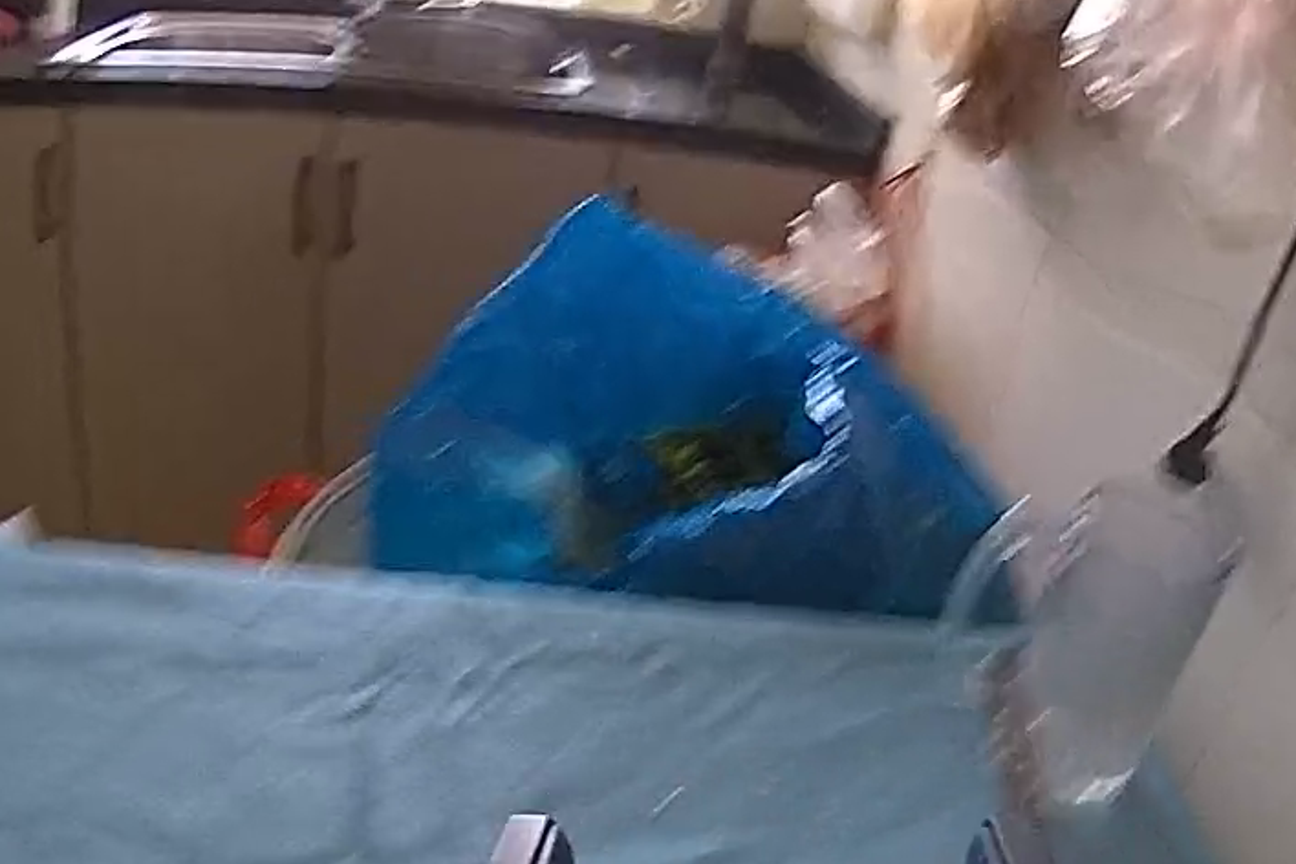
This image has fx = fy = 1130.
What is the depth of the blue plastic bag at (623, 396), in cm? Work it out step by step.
True size ≈ 38.4 cm
Endpoints: (425, 377), (942, 428)
Size in the image = √((942 − 425)² + (428 − 377)²) = 520 px
Depth = focal length × true size / size in the image = 1130 × 38.4 / 520 = 83.4 cm
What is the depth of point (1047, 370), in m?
0.985
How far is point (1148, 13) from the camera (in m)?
0.616
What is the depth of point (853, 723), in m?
0.576
